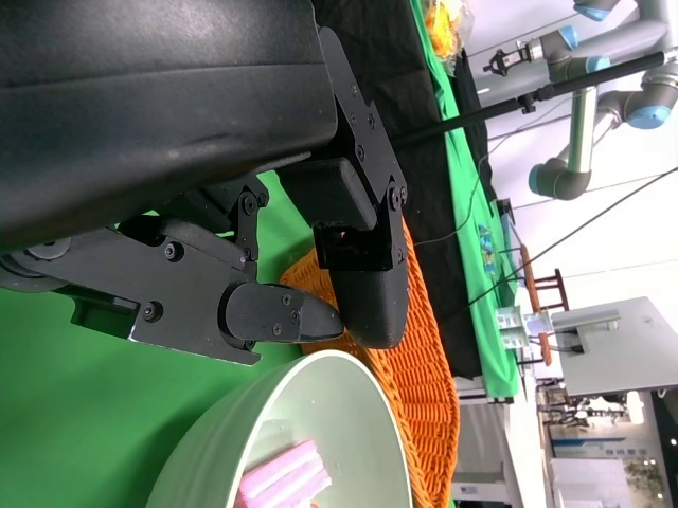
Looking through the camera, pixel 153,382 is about 0.24 m away.
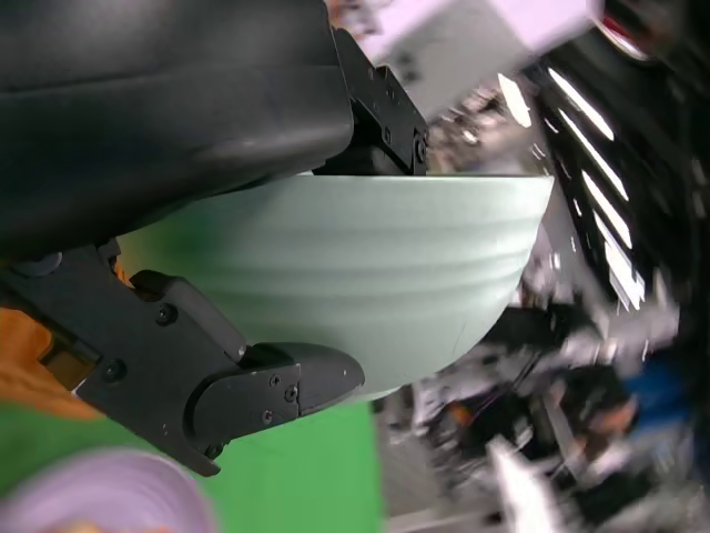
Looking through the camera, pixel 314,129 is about 0.07 m away.
